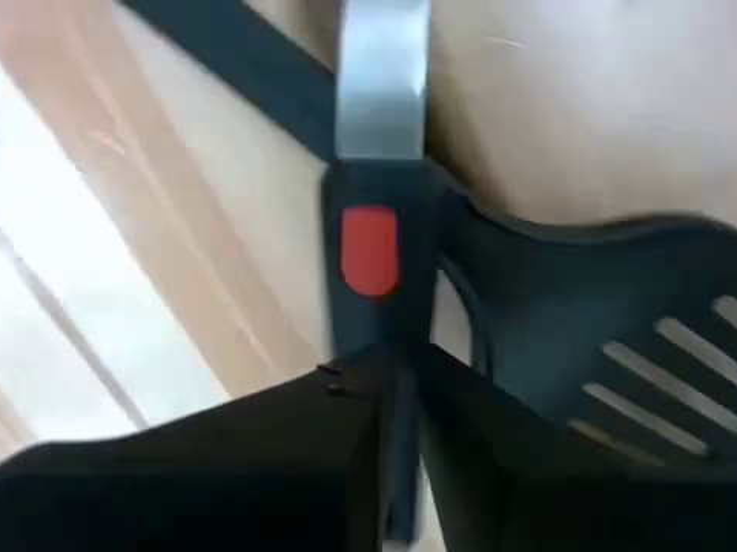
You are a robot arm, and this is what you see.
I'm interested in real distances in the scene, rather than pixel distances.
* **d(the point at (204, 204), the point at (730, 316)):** 0.15 m
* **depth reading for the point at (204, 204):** 0.15 m
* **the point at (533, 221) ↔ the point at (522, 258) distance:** 0.01 m
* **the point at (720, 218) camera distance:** 0.13 m
